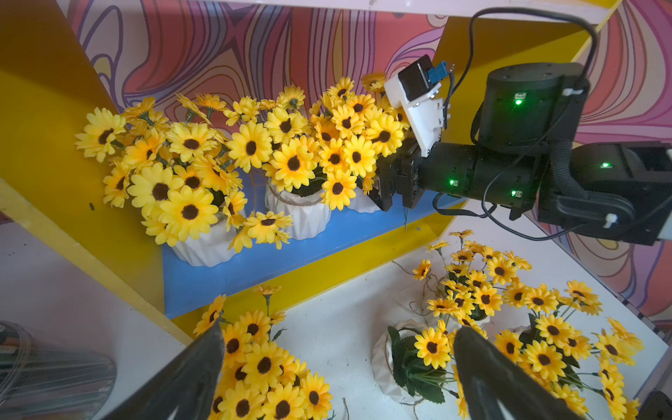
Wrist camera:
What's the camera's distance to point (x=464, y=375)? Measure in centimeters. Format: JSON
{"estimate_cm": 8.8}
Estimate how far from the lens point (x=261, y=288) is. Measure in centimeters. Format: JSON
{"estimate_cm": 28.4}
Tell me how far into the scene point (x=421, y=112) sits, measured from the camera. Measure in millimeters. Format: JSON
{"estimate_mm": 259}
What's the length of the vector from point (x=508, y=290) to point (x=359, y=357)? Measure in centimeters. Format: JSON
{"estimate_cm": 24.1}
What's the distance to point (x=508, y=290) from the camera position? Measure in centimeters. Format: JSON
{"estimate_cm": 33.2}
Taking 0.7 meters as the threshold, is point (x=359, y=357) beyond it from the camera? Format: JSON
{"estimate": false}
